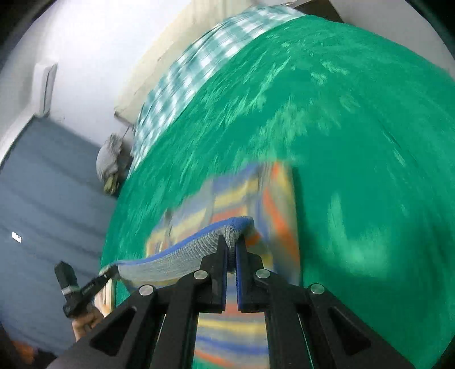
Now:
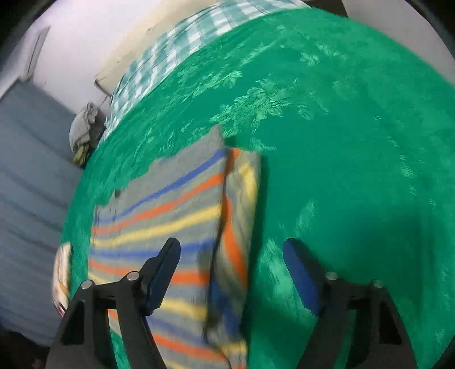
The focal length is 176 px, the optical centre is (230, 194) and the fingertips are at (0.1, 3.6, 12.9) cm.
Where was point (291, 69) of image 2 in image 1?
[305, 90]
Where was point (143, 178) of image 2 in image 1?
[195, 197]
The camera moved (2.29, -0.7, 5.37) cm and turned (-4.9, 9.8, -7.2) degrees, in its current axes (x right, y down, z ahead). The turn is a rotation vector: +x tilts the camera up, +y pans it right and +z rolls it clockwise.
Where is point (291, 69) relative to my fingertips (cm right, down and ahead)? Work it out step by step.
Match in image 1: (305, 90)
Lens distortion: too large to triangulate
Depth ≈ 18.3 cm
Right of the camera ≈ 8.3 cm
Down from the camera ≈ -16.9 cm
Offset = (right, down, depth) - fingertips = (8.3, -16.9, 18.3) - (0.1, 3.6, 12.9) = (8.2, -20.5, 5.4) cm
Would closing now pinch that exact spot? no
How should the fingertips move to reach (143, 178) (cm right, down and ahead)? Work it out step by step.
Match in image 1: (195, 197)
Lens distortion: too large to triangulate
Depth ≈ 25.3 cm
Right of the camera ≈ -13.9 cm
Down from the camera ≈ -2.5 cm
Offset = (right, down, depth) - fingertips = (-13.9, -2.5, 25.3) - (0.1, 3.6, 12.9) = (-14.0, -6.1, 12.4) cm
Would closing now pinch that exact spot? no
